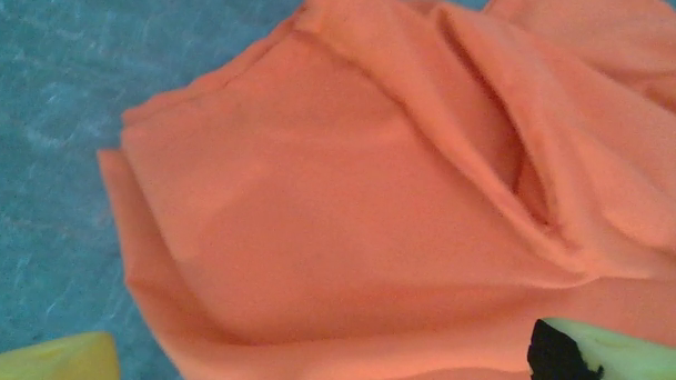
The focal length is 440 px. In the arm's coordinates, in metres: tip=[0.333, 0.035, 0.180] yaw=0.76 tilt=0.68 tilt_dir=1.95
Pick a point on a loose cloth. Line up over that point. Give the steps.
Loose cloth: pixel (332, 202)
Spot straight below the gripper: (246, 293)
Offset right in the image ≈ 0.048 m
Offset up in the image ≈ 0.049 m
Image right, in the arm's axes = (cos(yaw), sin(yaw)) = (cos(0.76), sin(0.76)) = (0.725, 0.689)
Image up, in the arm's axes = (-sin(yaw), cos(yaw)) = (-0.689, 0.725)
Move = offset right × image right + offset up × image up = 0.048 × (0.725, 0.689) + 0.049 × (-0.689, 0.725) = (0.001, 0.069) m
Goal = tip + move = (0.333, 0.035) + (0.001, 0.069) = (0.334, 0.104) m
Distance to move = √(0.001² + 0.069²) = 0.069 m
Already lined up (within 0.02 m)? 0.069 ≥ 0.02, so no
